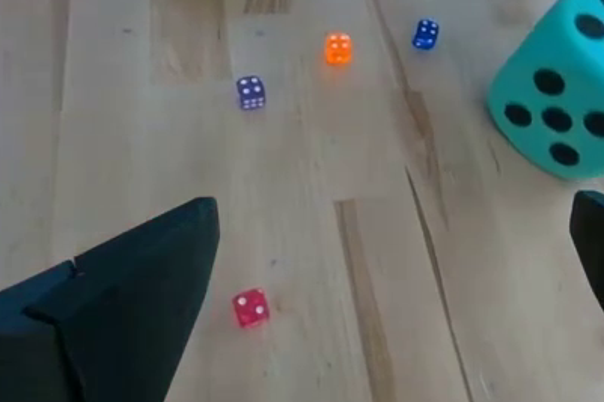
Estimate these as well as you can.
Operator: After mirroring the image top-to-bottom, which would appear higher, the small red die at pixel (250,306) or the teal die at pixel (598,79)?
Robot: The small red die
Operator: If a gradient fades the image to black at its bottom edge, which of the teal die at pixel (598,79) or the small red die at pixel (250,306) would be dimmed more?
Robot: The small red die
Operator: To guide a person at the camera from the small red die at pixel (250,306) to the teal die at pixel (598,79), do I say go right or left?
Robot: Right
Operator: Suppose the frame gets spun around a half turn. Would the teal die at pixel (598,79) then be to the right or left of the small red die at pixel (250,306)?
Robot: Left
